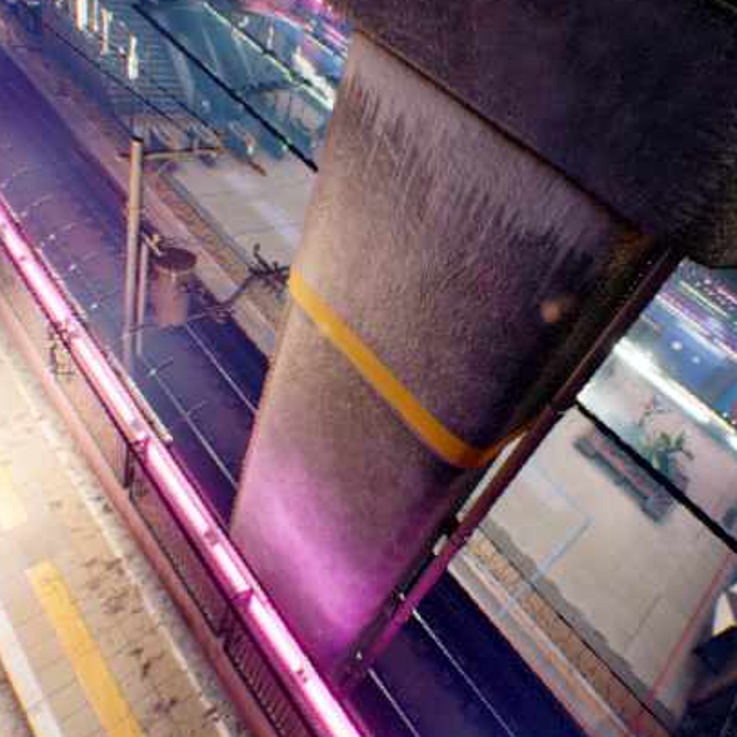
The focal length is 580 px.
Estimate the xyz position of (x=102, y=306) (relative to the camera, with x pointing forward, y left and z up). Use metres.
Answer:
(22.27, 9.64, 2.40)

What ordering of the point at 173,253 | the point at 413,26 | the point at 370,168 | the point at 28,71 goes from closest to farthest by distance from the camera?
the point at 413,26 → the point at 370,168 → the point at 173,253 → the point at 28,71

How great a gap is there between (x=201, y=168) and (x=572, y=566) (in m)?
23.8

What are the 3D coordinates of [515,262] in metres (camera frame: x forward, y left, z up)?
(4.61, -1.22, 0.88)

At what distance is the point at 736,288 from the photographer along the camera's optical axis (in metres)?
22.2

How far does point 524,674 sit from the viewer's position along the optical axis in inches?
654

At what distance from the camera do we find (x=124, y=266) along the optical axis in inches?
949

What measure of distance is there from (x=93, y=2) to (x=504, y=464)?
112ft

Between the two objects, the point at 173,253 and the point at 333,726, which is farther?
the point at 173,253

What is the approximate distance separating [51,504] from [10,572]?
1.08 m

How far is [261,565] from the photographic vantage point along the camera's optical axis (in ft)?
35.2

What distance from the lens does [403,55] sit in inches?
182

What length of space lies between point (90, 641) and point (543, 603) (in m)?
13.2

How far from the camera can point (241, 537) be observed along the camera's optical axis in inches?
434

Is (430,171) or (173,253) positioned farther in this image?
(173,253)

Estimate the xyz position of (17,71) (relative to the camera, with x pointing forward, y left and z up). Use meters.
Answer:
(30.77, 18.04, 15.51)

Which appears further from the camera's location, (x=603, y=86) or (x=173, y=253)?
(x=173, y=253)

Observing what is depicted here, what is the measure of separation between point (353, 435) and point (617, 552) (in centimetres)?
1596

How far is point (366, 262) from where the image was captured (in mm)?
5953

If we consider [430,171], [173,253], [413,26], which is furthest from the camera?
[173,253]

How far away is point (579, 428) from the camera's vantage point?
2325 centimetres

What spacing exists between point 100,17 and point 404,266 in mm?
32651

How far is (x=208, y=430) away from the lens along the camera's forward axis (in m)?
20.1
